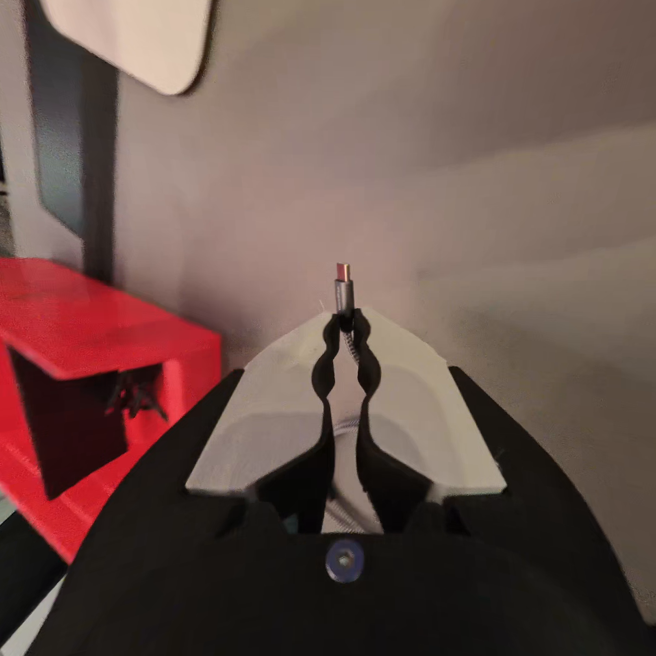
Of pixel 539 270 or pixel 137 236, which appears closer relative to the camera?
pixel 539 270

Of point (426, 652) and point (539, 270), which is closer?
point (426, 652)

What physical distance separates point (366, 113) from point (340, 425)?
180 millimetres

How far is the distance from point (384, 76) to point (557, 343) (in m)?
0.145

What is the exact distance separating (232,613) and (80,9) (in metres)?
0.350

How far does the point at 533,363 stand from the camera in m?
0.143

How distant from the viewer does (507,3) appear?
4.72 inches

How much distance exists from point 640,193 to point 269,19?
0.188 m

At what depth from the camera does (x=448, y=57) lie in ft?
0.439

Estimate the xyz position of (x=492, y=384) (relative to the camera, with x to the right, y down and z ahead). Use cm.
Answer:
(8.5, 3.0, 15.5)

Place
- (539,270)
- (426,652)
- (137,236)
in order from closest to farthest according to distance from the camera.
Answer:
(426,652) → (539,270) → (137,236)

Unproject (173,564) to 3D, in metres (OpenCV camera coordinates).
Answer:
(-0.023, 0.036, 0.049)

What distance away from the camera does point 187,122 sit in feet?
0.711

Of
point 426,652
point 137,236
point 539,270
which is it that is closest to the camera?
point 426,652

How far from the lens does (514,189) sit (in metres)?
0.132

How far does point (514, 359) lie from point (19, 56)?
444 millimetres

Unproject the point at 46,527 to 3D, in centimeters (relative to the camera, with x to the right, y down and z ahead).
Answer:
(-24.6, 17.9, 29.2)

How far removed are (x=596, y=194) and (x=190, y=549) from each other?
0.168 m

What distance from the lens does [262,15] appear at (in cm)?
17.2

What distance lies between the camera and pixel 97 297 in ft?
0.906

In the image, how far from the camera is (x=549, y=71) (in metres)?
0.118

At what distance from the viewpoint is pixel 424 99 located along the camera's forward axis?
14.2cm

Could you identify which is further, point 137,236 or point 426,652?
point 137,236
